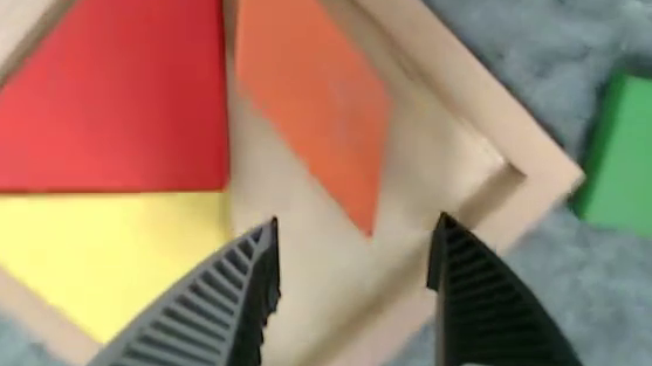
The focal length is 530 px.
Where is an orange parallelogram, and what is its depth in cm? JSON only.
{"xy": [313, 97], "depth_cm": 11.6}
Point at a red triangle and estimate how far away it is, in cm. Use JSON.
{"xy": [125, 74], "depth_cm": 11.5}
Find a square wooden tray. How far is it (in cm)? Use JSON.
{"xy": [440, 50], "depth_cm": 11.6}
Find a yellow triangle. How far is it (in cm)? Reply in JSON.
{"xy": [102, 249], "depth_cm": 12.5}
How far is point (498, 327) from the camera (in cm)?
9.0
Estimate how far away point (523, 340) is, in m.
0.086
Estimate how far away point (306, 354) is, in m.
0.139
